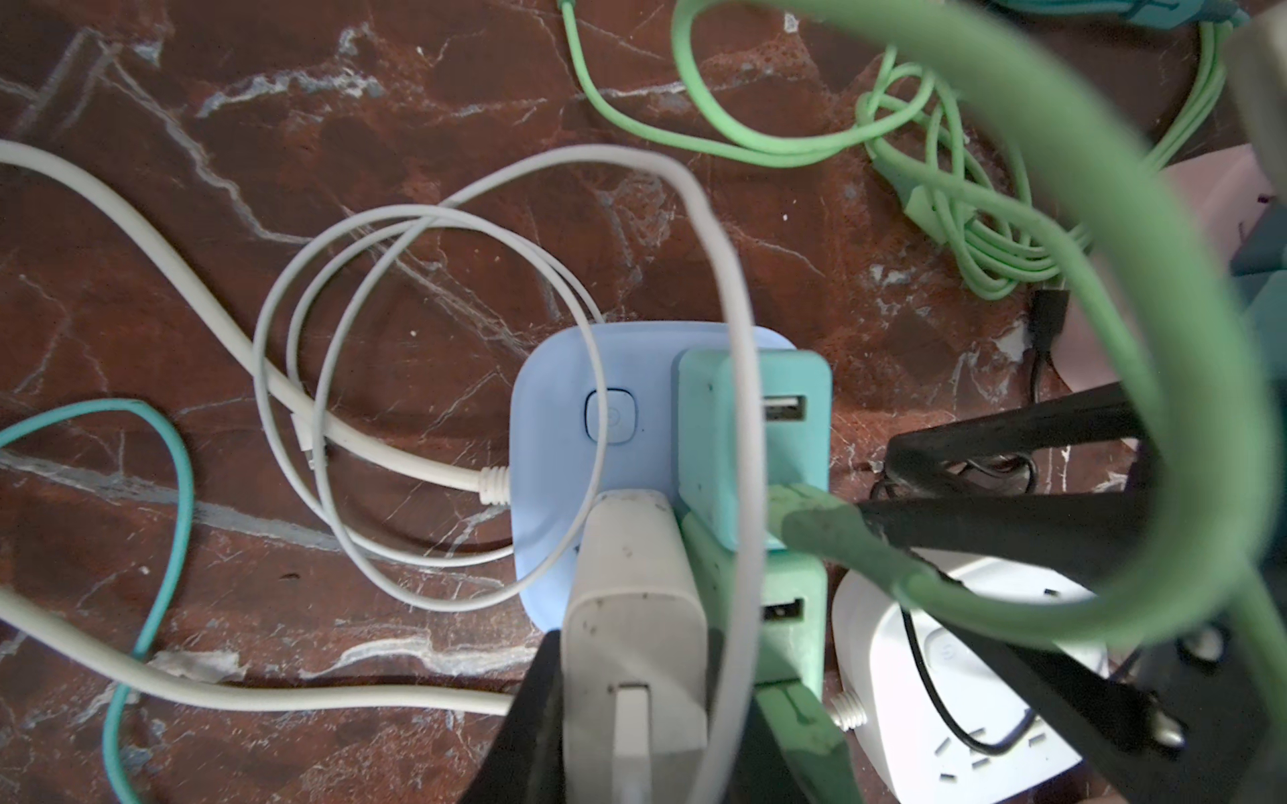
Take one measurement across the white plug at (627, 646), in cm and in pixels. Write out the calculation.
True size ≈ 2.6 cm
Edges: (560, 646), (708, 646)
Apparent size = 708 - 560 = 148 px
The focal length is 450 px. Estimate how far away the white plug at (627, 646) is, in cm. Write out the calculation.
Distance from the camera = focal length · true size / apparent size = 450 · 2.6 / 148 = 7.9 cm
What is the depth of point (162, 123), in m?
0.14
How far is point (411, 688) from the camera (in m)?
0.17
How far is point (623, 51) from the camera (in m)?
0.15
